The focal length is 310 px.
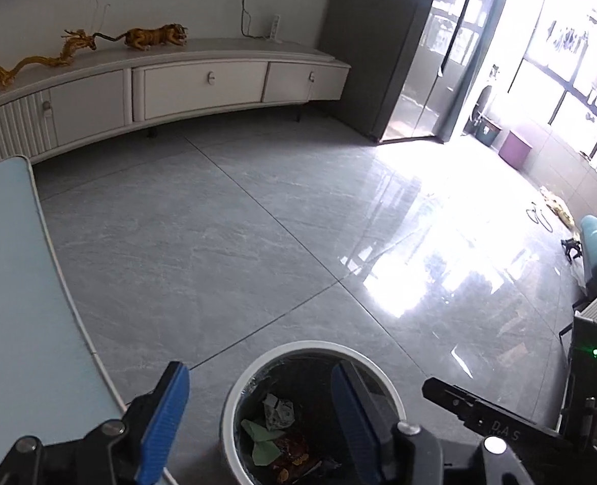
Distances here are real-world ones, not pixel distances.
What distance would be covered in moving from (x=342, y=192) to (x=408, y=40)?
954mm

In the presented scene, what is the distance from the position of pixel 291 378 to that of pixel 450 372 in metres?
0.585

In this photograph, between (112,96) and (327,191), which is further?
(327,191)

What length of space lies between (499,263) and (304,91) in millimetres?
1278

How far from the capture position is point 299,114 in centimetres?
165.8

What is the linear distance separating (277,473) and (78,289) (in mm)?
630

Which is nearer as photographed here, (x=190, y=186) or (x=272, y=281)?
(x=272, y=281)

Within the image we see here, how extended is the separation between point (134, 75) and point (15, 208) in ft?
3.032

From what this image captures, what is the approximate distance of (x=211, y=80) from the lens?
1121 millimetres

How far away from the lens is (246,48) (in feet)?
3.796

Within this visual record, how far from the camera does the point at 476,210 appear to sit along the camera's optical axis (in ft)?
5.227

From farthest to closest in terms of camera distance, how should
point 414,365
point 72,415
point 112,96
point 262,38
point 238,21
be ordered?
point 262,38
point 238,21
point 112,96
point 414,365
point 72,415

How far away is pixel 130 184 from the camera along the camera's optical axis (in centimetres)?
95.8

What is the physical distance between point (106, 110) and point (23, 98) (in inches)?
12.68

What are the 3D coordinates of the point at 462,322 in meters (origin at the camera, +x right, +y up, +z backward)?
(0.562, -0.249, -0.925)

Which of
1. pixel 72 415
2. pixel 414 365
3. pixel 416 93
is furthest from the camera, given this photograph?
pixel 416 93

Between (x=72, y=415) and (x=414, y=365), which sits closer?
(x=72, y=415)

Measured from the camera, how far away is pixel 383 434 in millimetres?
74

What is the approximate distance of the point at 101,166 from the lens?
1000 millimetres

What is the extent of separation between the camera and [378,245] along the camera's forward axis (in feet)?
3.486

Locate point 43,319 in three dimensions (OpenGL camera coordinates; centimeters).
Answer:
(-16.5, -4.5, -14.8)

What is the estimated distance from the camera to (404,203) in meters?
1.338

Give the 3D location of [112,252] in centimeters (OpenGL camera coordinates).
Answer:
(-50.2, -1.4, -74.4)
